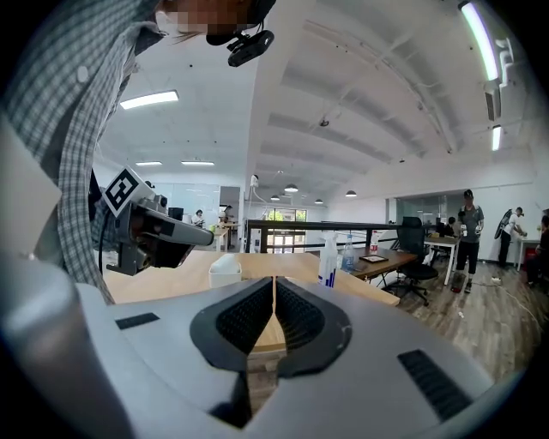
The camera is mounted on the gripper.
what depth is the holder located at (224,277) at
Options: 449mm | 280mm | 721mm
449mm
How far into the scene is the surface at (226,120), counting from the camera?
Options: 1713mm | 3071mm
3071mm
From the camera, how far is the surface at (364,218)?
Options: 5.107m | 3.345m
5.107m
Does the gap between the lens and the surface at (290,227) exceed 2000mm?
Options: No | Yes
No
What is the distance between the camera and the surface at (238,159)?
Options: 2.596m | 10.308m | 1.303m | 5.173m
5.173m
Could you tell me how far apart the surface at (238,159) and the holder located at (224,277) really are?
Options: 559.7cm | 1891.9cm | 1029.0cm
559.7cm
